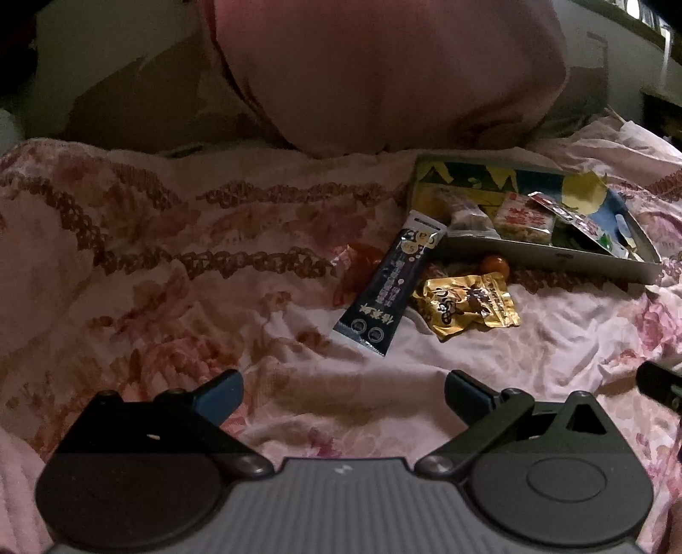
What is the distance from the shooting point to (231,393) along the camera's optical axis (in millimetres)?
121

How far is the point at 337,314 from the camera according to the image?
27.2cm

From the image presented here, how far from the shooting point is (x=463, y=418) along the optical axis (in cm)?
11.2

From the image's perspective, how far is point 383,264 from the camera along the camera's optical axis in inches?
11.08

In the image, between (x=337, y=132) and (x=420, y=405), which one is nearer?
(x=420, y=405)

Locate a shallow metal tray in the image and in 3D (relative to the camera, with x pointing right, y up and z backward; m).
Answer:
(550, 259), at (0.226, 0.041, -0.295)

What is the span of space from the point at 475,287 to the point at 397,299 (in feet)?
0.28

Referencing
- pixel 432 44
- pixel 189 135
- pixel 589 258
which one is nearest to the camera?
pixel 589 258

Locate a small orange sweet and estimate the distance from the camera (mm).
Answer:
(494, 264), 299 mm

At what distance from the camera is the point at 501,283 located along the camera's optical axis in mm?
289

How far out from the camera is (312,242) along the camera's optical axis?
365mm

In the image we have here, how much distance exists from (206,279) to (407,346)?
0.765ft

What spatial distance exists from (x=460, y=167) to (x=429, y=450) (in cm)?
46.7

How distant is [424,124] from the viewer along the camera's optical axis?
674 mm

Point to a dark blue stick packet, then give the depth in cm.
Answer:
(385, 287), 26.7 cm

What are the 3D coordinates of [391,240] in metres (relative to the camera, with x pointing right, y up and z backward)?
(0.055, 0.065, -0.369)

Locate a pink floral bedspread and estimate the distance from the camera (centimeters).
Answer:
[170, 264], 35.8 centimeters

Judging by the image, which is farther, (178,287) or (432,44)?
(432,44)

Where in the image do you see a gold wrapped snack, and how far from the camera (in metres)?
(466, 305), 0.267 metres

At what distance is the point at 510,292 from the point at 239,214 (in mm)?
370

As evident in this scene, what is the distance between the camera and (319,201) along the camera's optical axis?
1.382 feet

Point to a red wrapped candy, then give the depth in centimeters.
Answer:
[356, 264], 28.3 centimeters

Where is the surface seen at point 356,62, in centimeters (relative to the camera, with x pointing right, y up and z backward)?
(2.5, 53.3, -57.7)
